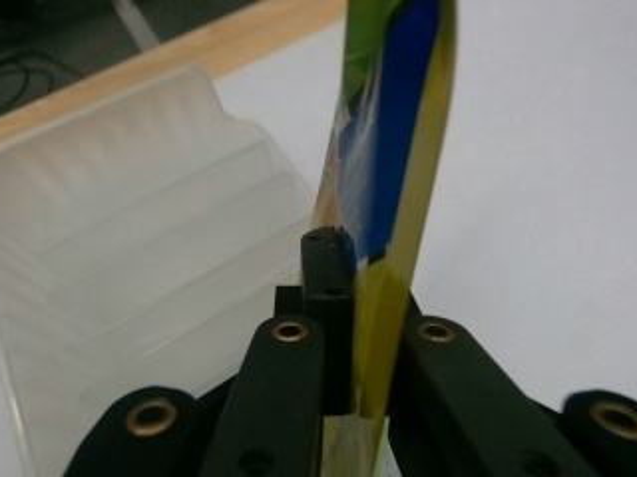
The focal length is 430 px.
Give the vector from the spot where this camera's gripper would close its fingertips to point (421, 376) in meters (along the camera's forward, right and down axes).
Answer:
(-0.048, 0.012, 0.013)

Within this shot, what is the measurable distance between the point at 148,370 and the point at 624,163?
320 millimetres

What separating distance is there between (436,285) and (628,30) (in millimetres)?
281

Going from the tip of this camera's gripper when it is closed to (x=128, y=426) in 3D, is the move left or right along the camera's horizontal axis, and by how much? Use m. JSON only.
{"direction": "left", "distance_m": 0.028}

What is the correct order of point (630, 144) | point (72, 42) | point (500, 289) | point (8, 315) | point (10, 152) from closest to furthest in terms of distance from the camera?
1. point (8, 315)
2. point (10, 152)
3. point (500, 289)
4. point (630, 144)
5. point (72, 42)

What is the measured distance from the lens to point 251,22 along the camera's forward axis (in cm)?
39.6

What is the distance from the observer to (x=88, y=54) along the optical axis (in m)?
1.344

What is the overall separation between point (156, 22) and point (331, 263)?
5.166ft

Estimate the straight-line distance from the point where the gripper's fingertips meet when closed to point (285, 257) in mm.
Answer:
143

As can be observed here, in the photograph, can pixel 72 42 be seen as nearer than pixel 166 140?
No

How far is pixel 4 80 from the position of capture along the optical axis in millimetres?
1294

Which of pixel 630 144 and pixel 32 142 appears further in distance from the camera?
pixel 630 144

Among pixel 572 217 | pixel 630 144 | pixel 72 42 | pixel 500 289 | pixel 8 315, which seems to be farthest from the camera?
pixel 72 42

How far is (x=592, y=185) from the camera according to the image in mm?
284

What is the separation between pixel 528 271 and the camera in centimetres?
25.6

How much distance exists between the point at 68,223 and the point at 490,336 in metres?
0.233

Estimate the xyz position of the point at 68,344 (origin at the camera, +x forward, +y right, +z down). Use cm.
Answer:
(18.3, -11.0, 4.7)

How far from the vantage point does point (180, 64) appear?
371 mm

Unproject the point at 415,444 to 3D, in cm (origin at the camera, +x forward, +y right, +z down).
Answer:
(7.0, 1.5, 3.3)

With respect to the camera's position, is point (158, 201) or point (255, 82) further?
point (255, 82)

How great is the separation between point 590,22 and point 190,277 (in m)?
0.374

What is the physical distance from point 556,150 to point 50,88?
4.752 ft

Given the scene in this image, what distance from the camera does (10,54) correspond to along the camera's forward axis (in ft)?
4.412

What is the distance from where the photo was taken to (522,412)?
0.184 feet

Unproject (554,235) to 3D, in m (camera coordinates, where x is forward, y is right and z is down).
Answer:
(0.267, 0.142, -0.002)

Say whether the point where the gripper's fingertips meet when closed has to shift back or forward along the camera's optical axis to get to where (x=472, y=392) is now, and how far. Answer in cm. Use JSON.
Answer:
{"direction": "back", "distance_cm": 5.4}

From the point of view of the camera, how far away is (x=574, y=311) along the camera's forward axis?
24.4 centimetres
